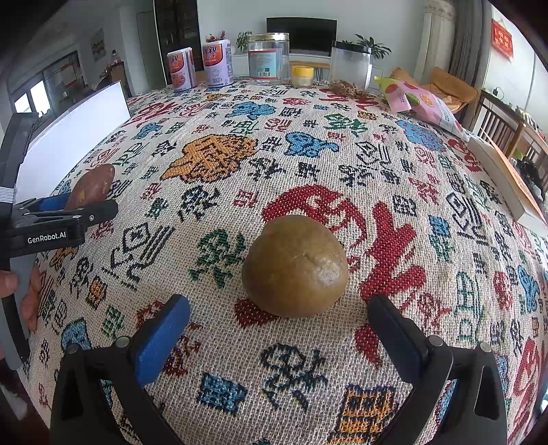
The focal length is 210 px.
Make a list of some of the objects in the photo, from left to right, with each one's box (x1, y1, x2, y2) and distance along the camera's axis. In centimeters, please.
- brown round fruit: [242, 215, 349, 318]; 8.0 cm
- yellow small jar: [291, 65, 314, 87]; 33.6 cm
- glass jar: [328, 41, 372, 98]; 29.9 cm
- pink snack bag: [375, 77, 470, 142]; 26.1 cm

